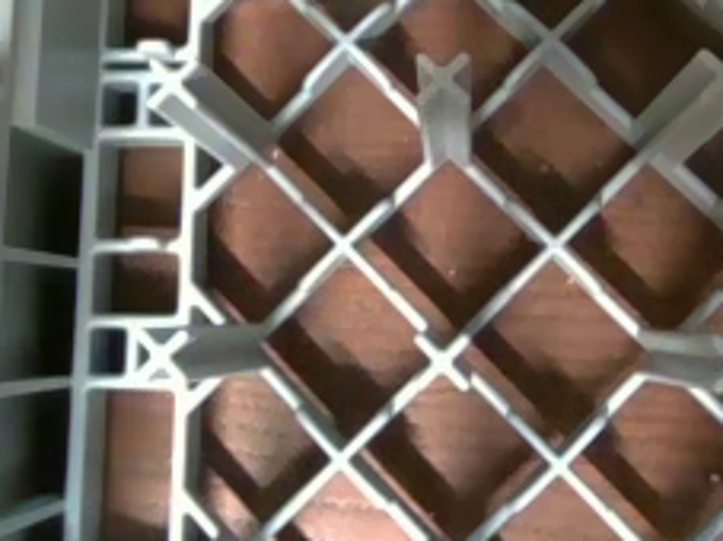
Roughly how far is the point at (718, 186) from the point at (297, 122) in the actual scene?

about 11.5 cm

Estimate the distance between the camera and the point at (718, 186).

about 27.5 cm

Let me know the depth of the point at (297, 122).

about 28.8 cm

